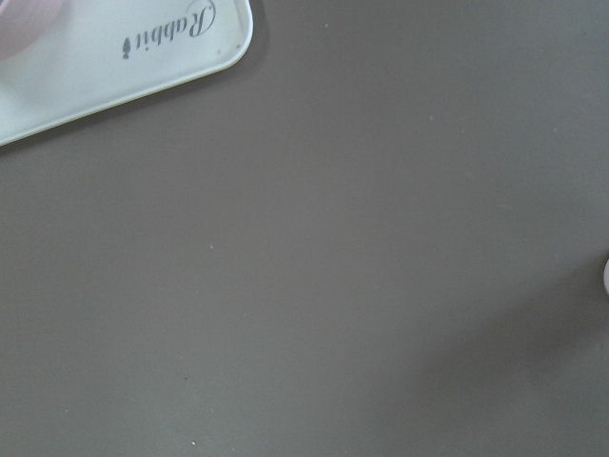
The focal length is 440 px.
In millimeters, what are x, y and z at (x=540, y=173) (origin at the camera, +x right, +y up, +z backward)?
(187, 46, -351)

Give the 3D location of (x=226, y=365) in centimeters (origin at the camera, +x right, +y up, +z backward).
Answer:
(-7.0, -12.1, -40.0)

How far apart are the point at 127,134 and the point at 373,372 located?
0.30 metres

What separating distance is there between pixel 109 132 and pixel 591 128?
39.6 cm

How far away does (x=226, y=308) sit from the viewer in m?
0.39

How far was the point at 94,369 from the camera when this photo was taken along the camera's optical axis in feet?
1.36

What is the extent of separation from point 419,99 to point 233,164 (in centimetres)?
16.2

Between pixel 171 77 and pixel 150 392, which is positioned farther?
pixel 150 392

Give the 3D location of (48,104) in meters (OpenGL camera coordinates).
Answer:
(-0.224, 0.111, -0.385)

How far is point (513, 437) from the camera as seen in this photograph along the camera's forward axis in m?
0.38

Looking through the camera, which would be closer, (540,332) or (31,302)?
(540,332)

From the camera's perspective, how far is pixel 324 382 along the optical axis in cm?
39.1

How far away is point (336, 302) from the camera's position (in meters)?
0.38

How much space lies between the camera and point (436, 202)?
0.36 m

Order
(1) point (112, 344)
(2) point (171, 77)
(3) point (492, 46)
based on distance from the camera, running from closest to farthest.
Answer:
1. (3) point (492, 46)
2. (2) point (171, 77)
3. (1) point (112, 344)

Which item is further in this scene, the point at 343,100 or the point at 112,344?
the point at 112,344

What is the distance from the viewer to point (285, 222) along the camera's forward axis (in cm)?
37.9

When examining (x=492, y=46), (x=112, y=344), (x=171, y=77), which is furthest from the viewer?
(x=112, y=344)

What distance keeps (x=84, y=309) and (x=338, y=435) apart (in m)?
0.26

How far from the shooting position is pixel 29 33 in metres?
0.35

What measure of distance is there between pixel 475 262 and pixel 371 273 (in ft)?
0.28

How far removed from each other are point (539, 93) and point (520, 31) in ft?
0.16

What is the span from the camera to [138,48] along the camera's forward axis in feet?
1.22
